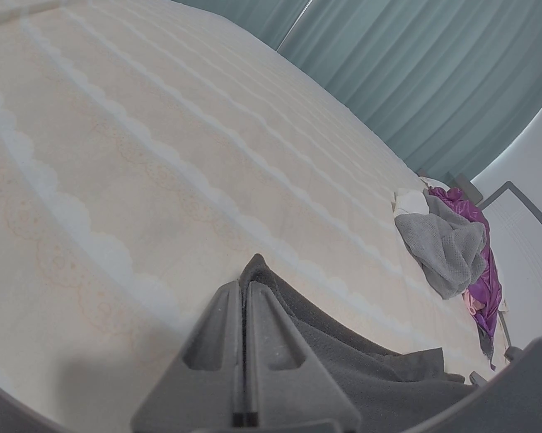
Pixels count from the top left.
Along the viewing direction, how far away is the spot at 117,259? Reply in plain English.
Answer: The spot at 117,259 sits 8.6 centimeters from the camera.
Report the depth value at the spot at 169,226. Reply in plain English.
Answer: Relative to the camera, the spot at 169,226 sits at a depth of 11.2 centimeters.
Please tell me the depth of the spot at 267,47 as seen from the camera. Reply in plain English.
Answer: The range from the camera to the spot at 267,47 is 87.1 centimeters.
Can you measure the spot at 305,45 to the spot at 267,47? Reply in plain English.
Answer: The 3D distance between the spot at 305,45 and the spot at 267,47 comes to 41.5 centimeters.
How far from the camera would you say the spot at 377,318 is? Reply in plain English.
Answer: From the lens, the spot at 377,318 is about 18.0 centimeters away.
